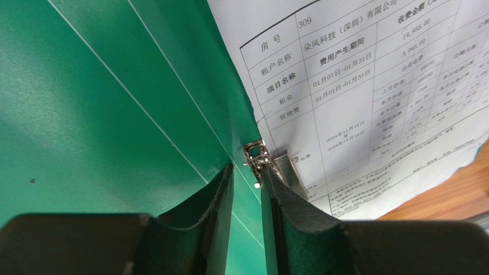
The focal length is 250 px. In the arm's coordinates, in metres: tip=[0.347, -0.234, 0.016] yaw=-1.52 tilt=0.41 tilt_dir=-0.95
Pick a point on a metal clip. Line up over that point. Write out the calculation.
Metal clip: pixel (262, 159)
Going straight down, the gripper lands at: (245, 168)
Offset right in the picture ≈ 0.009 m
Offset up in the picture ≈ 0.007 m
Picture right, in the arm's axes = (cos(yaw), sin(yaw)) = (cos(-1.52), sin(-1.52)) = (0.051, -0.999)
Picture up, in the arm's axes = (-sin(yaw), cos(yaw)) = (0.999, 0.051)
Move = offset right * picture right + offset up * picture up = 0.009 * (0.051, -0.999) + 0.007 * (0.999, 0.051) = (0.007, -0.009) m
Goal = tip + move = (0.347, -0.234) + (0.007, -0.009) = (0.354, -0.243) m
Length of the move = sqrt(0.007^2 + (-0.009)^2) = 0.011 m
Already lined up (within 0.02 m)? 0.011 < 0.02, so yes
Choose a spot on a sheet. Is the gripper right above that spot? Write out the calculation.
Sheet: pixel (362, 71)
Going straight down, the gripper lands at: (245, 168)
Offset right in the picture ≈ 0.065 m
Offset up in the picture ≈ 0.055 m
Picture right, in the arm's axes = (cos(yaw), sin(yaw)) = (cos(-1.52), sin(-1.52)) = (0.051, -0.999)
Picture up, in the arm's axes = (-sin(yaw), cos(yaw)) = (0.999, 0.051)
Move = offset right * picture right + offset up * picture up = 0.065 * (0.051, -0.999) + 0.055 * (0.999, 0.051) = (0.058, -0.062) m
Goal = tip + move = (0.347, -0.234) + (0.058, -0.062) = (0.405, -0.296) m
Length of the move = sqrt(0.058^2 + (-0.062)^2) = 0.085 m
Lined up (within 0.02 m)? 0.085 >= 0.02, so no
